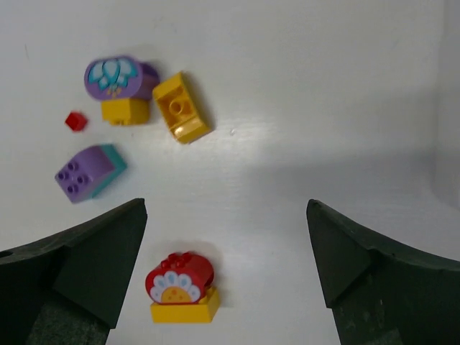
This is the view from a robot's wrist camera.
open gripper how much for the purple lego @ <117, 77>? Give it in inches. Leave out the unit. 1.5
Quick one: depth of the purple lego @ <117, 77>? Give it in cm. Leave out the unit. 25.6
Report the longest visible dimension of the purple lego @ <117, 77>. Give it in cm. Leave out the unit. 6.9
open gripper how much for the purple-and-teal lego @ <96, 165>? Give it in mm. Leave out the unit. 64
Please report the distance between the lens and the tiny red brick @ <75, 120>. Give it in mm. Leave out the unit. 298
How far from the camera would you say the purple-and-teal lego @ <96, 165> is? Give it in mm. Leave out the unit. 272
